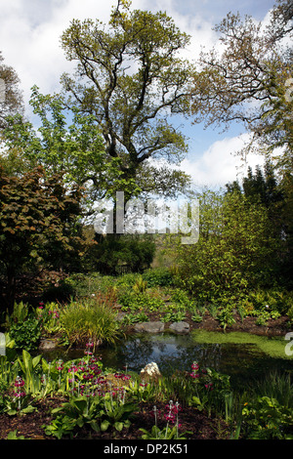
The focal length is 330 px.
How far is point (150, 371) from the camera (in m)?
3.867
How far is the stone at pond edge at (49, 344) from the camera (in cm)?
575.4
